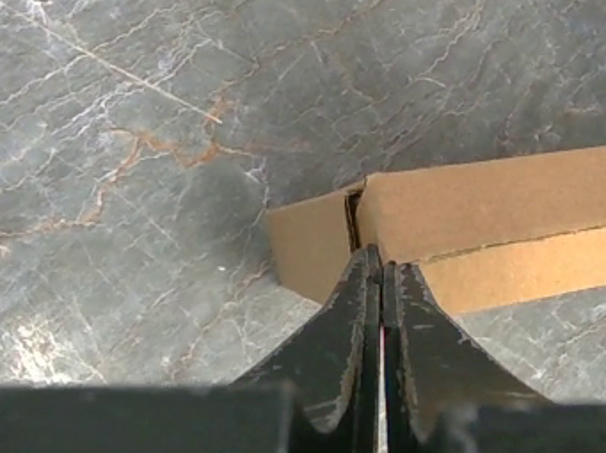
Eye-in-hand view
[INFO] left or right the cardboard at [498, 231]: right
